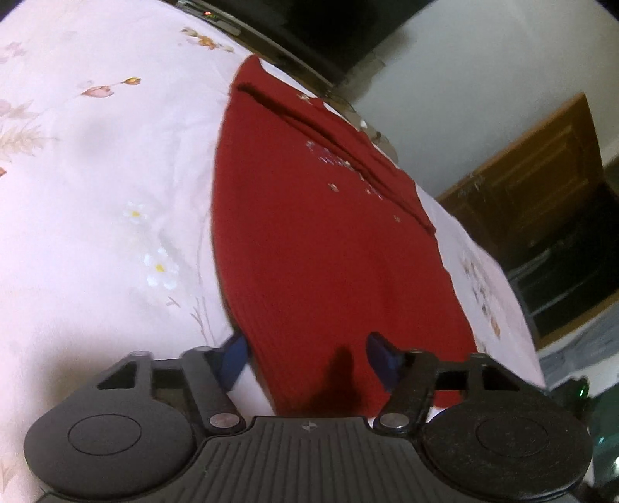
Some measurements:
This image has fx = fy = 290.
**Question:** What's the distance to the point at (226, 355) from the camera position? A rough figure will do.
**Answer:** About 10 cm.

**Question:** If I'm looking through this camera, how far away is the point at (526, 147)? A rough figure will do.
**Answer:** About 118 cm.

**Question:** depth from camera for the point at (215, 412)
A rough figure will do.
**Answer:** About 6 cm.

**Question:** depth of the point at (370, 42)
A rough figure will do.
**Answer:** About 76 cm.

